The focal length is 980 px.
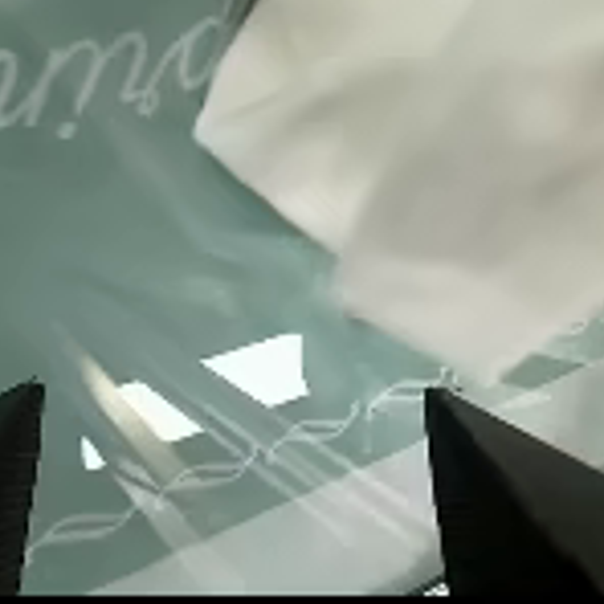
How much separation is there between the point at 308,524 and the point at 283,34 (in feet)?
0.466

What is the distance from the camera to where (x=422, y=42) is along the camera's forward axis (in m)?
0.251

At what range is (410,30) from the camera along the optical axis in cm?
24.6

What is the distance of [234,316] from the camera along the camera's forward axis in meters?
0.245

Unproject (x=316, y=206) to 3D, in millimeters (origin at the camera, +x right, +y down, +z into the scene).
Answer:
(4, -24, 248)

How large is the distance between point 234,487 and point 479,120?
12.1cm

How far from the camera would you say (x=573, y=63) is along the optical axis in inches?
11.48

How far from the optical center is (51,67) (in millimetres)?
195

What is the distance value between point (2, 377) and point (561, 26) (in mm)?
184

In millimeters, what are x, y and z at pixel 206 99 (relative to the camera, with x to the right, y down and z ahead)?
(-22, -46, 220)

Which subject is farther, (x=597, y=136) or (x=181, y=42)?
(x=597, y=136)

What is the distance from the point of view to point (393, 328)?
28.3 centimetres

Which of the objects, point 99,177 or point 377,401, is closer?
point 99,177

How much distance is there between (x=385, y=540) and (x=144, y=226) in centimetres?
14.5

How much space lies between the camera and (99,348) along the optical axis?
222 millimetres

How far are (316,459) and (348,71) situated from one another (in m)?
0.111

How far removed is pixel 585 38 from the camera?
292mm

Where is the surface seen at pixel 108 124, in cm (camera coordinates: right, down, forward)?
(-4.1, -3.8, 20.7)

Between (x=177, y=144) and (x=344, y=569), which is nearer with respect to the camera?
(x=177, y=144)

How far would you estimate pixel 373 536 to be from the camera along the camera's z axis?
1.014 feet

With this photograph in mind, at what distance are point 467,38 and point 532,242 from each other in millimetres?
78
